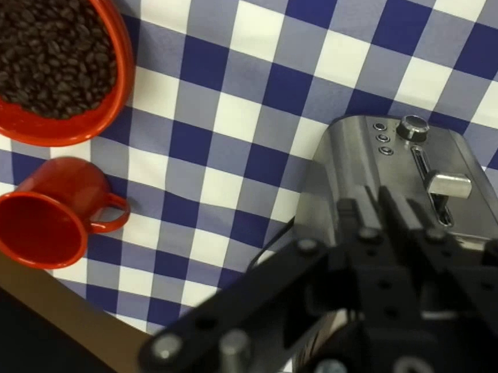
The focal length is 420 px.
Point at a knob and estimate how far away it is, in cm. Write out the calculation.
Location: (413, 129)
Edge pixels: (400, 124), (426, 133)
Apparent size = sqrt((426 - 400)**2 + (133 - 124)**2) = 28 px
Physical size ~ 2.4 cm
Depth = focal length * physical size / apparent size = 420 * 2.4 / 28 = 36.0 cm
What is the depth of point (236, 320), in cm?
9.2
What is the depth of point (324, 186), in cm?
35.9
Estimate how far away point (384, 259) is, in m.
0.116
